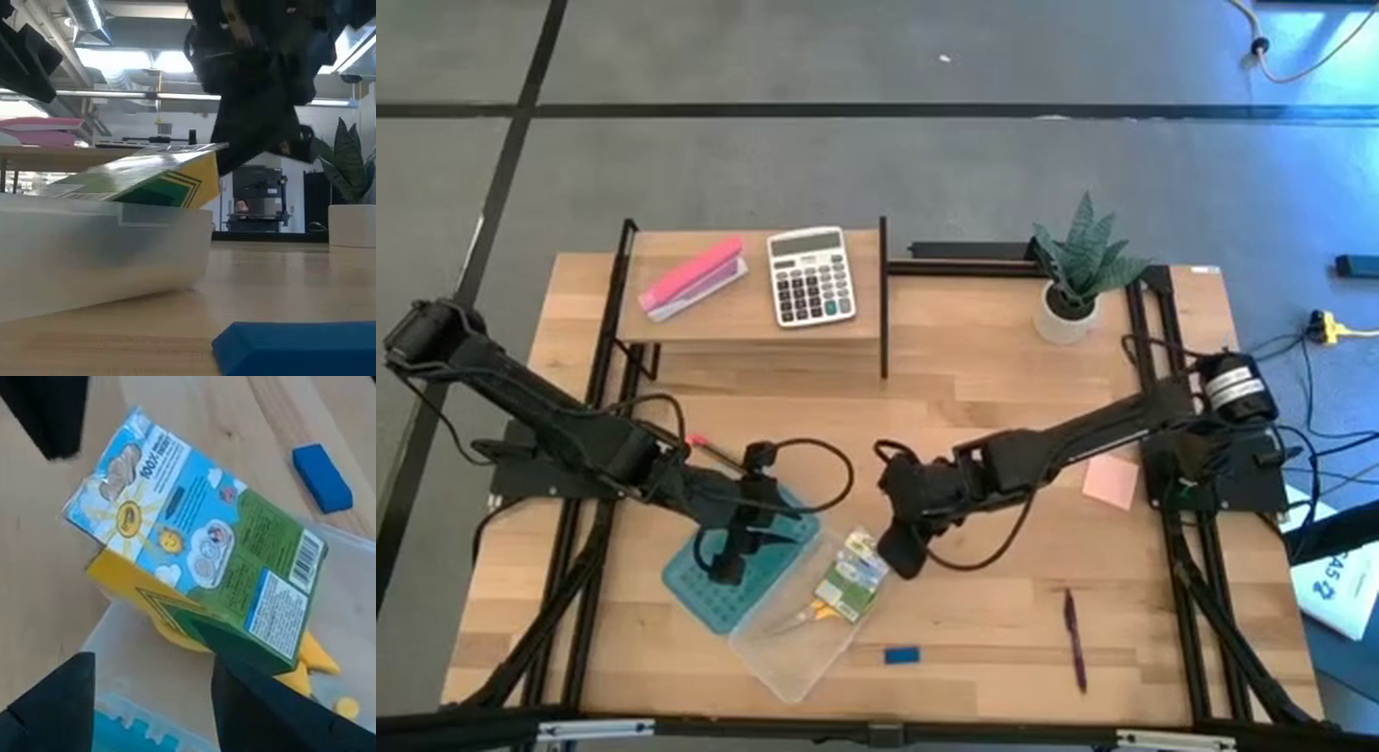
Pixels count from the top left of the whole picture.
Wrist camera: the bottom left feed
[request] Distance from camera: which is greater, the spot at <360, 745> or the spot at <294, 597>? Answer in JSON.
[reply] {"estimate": "spot at <294, 597>"}
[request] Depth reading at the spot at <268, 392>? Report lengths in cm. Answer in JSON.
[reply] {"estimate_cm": 36.3}
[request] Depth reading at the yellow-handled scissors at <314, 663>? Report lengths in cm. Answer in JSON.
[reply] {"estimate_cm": 24.1}
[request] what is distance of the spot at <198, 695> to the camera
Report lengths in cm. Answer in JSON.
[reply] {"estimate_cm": 23.5}
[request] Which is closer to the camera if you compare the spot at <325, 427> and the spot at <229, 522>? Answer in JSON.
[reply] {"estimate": "spot at <229, 522>"}
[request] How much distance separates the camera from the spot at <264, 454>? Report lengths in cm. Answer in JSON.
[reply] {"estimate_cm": 32.9}
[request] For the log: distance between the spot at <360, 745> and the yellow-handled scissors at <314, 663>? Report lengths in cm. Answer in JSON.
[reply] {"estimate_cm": 18.0}
